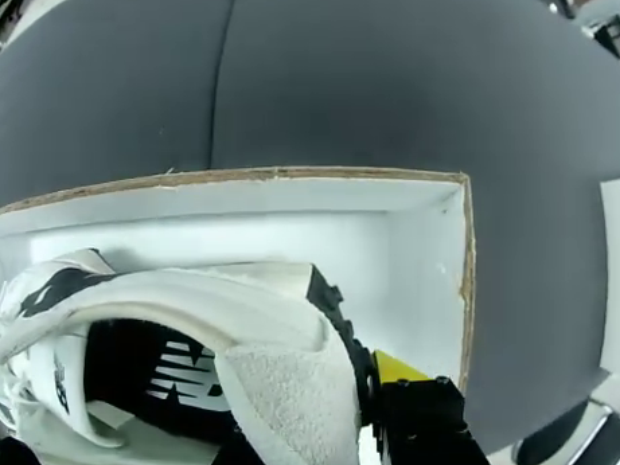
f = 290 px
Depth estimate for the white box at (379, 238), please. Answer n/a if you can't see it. Approximately 207 millimeters
